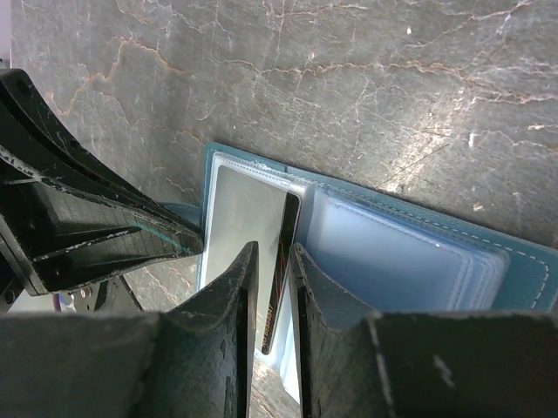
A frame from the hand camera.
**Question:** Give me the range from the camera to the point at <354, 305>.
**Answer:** about 0.081 meters

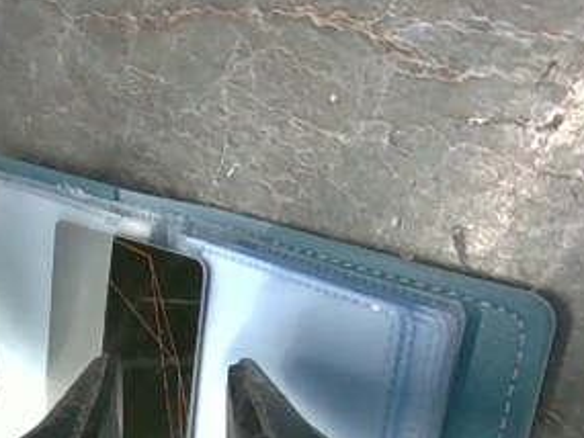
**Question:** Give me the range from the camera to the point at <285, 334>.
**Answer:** about 0.155 meters

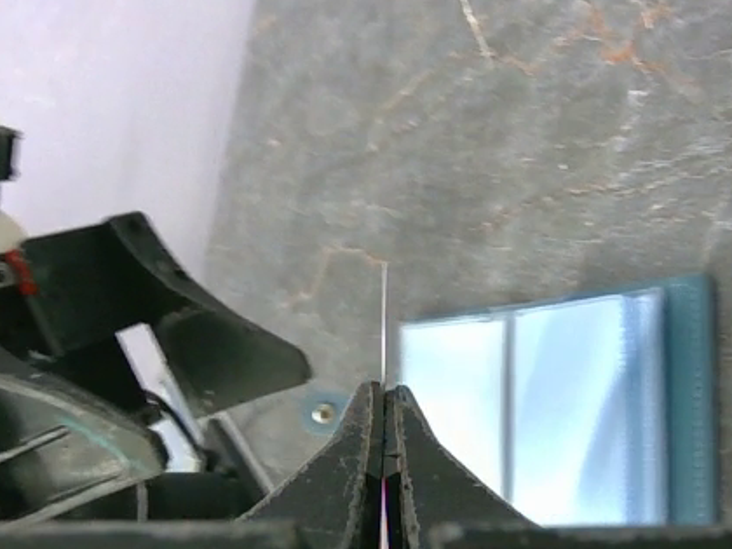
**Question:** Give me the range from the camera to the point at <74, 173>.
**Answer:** about 0.696 meters

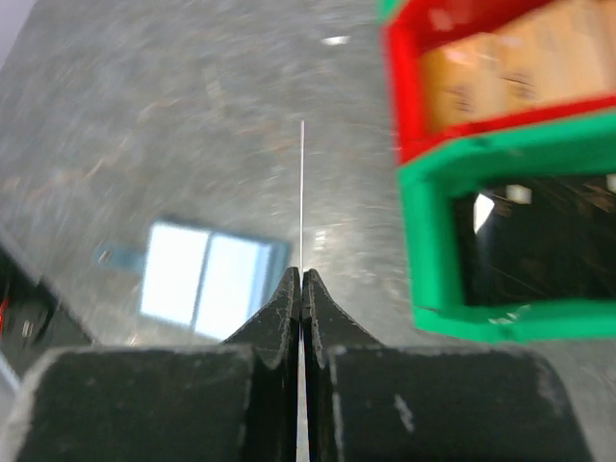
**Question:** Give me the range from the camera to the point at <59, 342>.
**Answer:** about 0.449 meters

